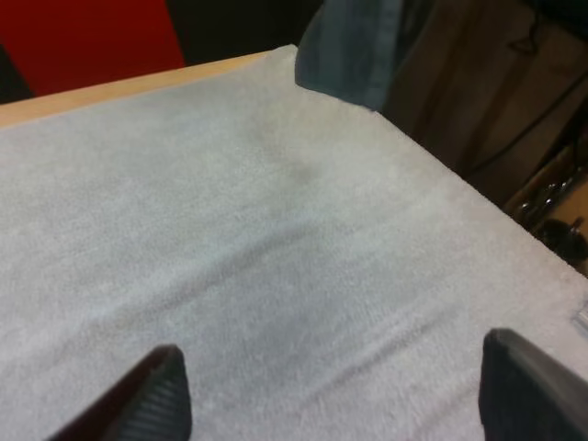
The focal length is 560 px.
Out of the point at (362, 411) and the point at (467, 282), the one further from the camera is the point at (467, 282).
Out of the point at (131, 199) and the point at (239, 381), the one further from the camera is the point at (131, 199).
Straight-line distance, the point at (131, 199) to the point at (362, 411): twenty-eight centimetres.
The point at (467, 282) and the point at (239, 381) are twenty-three centimetres apart.
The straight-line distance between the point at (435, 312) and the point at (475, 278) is seven centimetres.
